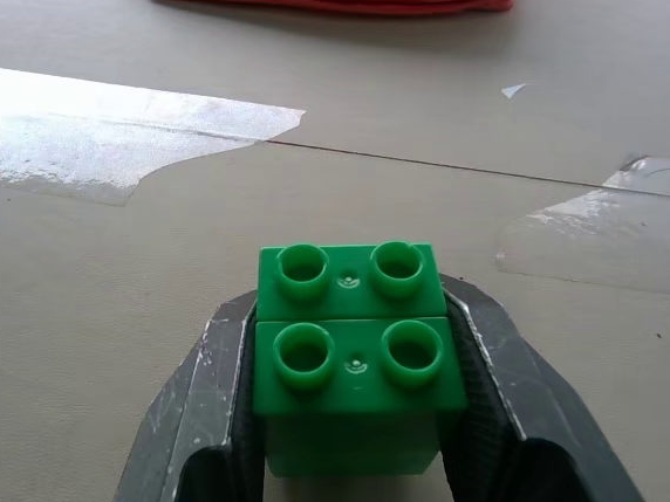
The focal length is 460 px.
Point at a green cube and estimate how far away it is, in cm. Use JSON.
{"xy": [360, 394], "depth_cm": 6.8}
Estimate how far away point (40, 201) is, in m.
0.135
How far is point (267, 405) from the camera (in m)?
0.068
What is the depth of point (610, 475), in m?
0.054
